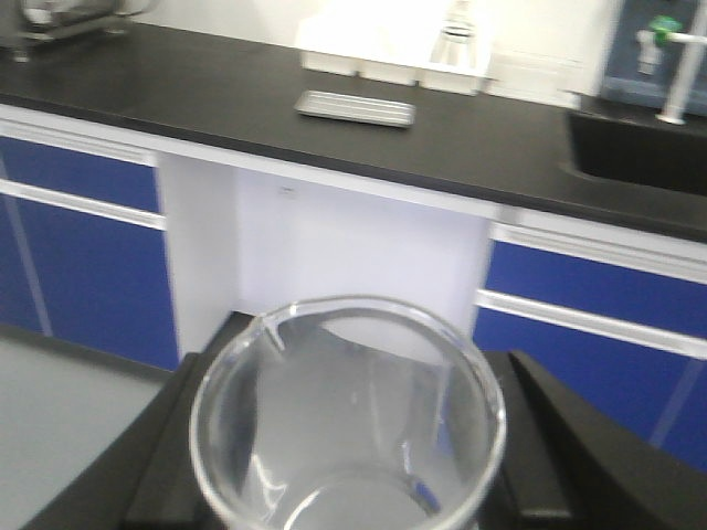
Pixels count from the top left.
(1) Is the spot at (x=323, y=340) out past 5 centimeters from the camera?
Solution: Yes.
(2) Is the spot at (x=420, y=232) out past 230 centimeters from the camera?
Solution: No.
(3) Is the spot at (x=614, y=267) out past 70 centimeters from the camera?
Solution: Yes.
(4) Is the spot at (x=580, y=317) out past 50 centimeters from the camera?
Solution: Yes.
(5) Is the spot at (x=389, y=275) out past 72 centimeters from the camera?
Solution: Yes.
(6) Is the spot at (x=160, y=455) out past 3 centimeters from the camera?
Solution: Yes.
